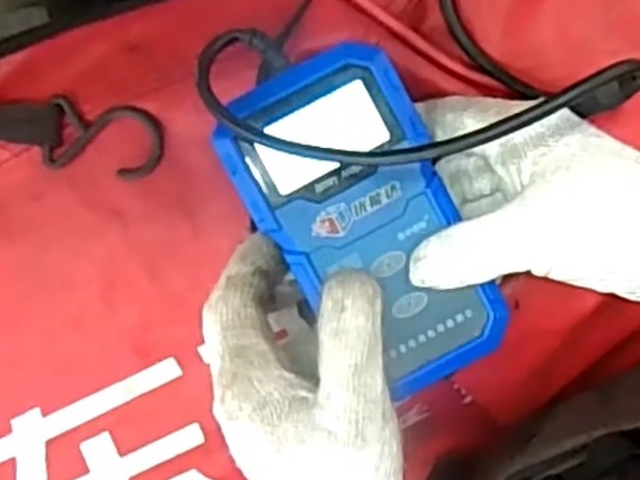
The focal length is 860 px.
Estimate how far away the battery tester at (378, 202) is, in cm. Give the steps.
Edge pixels: (284, 68), (446, 381)
Actual span ≈ 15.0 cm
Apparent span = sqrt((446 - 284)^2 + (381 - 68)^2) = 352 px
Depth = focal length * actual span / apparent span = 860 * 15.0 / 352 = 36.6 cm
